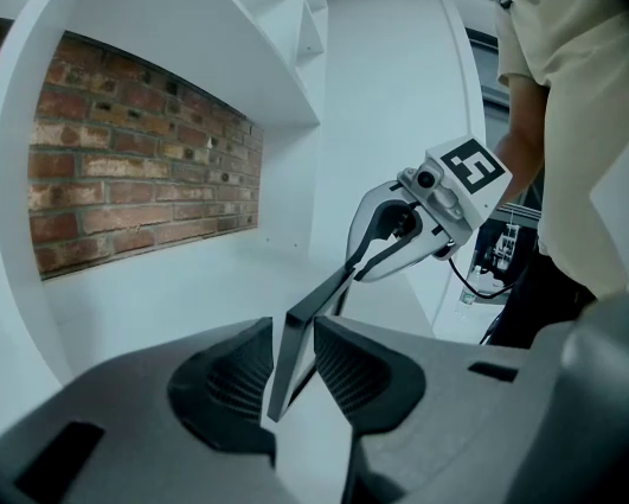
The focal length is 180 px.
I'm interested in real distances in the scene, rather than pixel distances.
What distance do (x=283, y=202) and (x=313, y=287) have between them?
381 millimetres

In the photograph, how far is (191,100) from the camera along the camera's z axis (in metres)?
0.342

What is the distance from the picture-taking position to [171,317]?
10.25 inches

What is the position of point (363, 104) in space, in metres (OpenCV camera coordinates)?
(0.192, -0.532, 0.527)

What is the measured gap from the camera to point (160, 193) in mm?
360

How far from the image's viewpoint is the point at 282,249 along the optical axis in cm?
73.3

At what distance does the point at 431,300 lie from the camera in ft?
3.092

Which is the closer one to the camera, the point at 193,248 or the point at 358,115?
the point at 193,248

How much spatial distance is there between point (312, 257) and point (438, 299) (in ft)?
2.636

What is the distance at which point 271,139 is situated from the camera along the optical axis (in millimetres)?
625

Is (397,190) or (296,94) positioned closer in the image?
(397,190)

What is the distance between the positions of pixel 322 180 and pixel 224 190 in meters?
0.377

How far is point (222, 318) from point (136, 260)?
0.231 metres

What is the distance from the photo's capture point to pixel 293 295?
1.361ft

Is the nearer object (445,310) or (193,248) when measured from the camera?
(193,248)

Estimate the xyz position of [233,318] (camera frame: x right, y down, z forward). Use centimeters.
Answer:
(-14.6, 12.6, 30.5)

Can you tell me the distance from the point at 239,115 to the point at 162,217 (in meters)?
0.501

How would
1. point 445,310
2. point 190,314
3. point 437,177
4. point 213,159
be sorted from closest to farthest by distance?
point 437,177 → point 190,314 → point 213,159 → point 445,310

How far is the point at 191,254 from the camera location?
1.390ft

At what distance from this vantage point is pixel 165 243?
1.347ft

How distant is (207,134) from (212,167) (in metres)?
0.114

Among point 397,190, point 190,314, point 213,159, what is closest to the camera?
point 397,190

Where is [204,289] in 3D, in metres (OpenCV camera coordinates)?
(-0.251, 0.093, 0.367)
